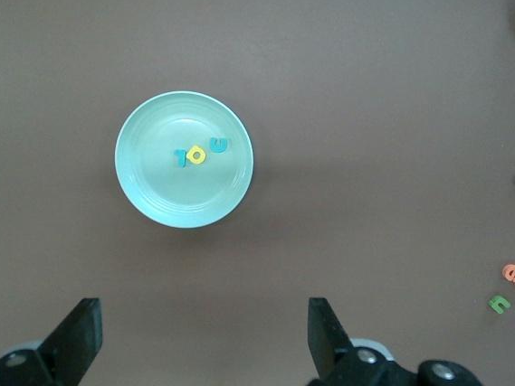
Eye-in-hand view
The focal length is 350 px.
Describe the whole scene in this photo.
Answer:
A round, light turquoise plate sits on a plain grey-brown surface, with two blue letter-shaped pieces and a yellow piece with a hole in it. At the right edge are a small green letter-shaped piece and a reddish-orange one that is partly cut off. Two dark gripper fingers reach in from the bottom of the view.
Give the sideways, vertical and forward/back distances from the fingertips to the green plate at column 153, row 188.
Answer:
103 millimeters to the left; 7 millimeters up; 366 millimeters forward
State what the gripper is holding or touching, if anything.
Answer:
The gripper isn't holding or touching anything; its fingers are open and empty.
